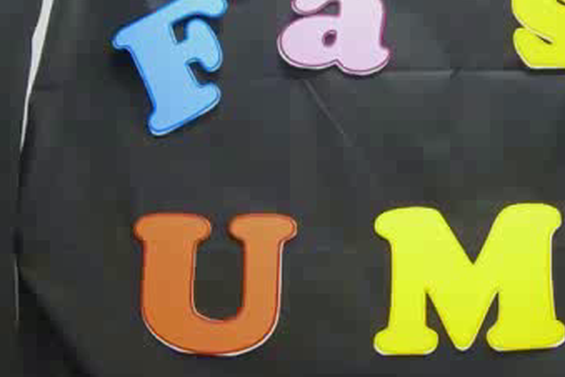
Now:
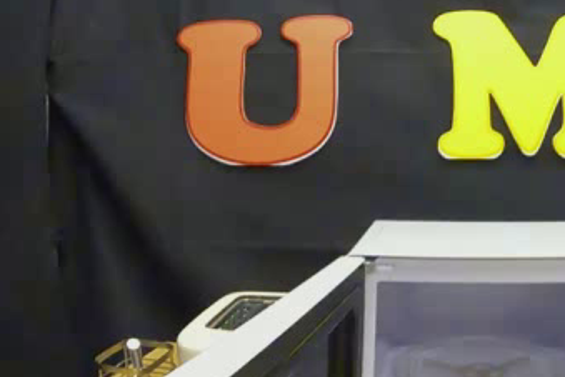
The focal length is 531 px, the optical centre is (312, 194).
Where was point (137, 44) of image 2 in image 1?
[98, 227]
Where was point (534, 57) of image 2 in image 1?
[472, 253]
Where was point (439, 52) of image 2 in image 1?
[379, 252]
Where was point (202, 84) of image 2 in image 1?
[155, 276]
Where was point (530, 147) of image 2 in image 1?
[464, 342]
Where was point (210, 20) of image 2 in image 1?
[164, 212]
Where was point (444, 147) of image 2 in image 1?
[379, 344]
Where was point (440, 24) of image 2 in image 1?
[382, 222]
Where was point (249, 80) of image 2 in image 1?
[198, 275]
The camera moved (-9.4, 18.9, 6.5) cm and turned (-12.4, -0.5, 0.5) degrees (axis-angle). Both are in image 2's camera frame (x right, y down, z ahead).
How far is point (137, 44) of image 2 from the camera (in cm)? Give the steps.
Same point in image 1: (98, 227)
Lens distortion: too large to triangulate
Estimated depth ≈ 96.6 cm
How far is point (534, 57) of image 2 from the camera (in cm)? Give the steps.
Same point in image 1: (472, 253)
Lens distortion: too large to triangulate
Estimated depth ≈ 86.4 cm
